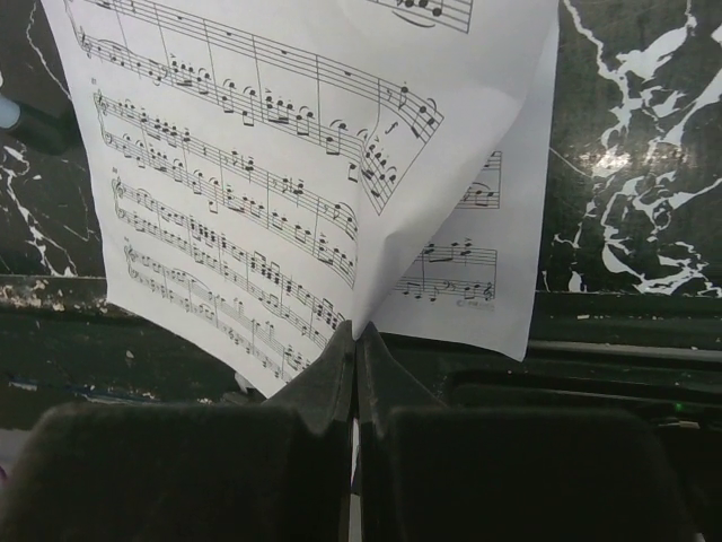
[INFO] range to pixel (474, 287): 19.5 centimeters
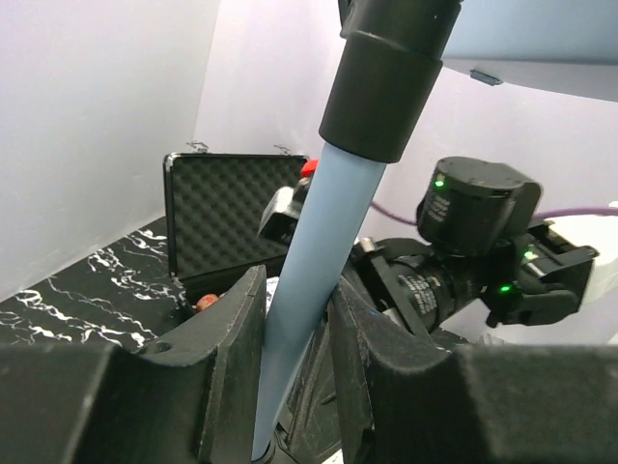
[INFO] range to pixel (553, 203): 63.6 centimeters
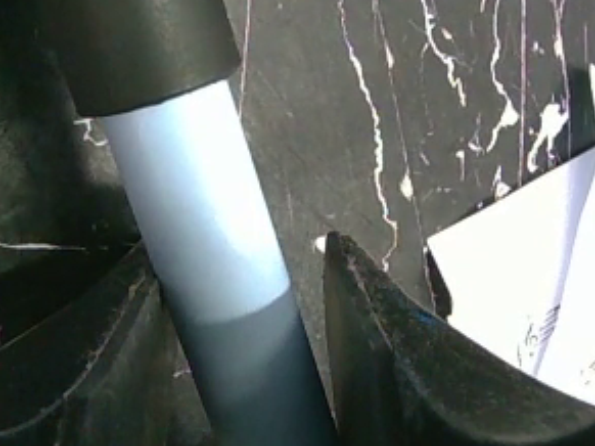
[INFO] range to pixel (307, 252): 17.4 centimeters
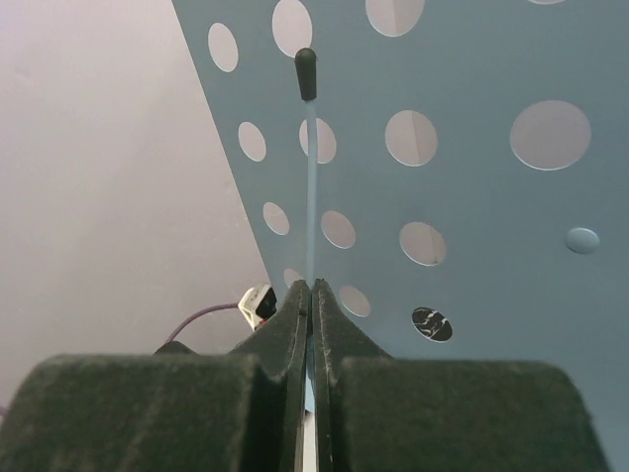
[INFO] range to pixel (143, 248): 64.9 centimeters
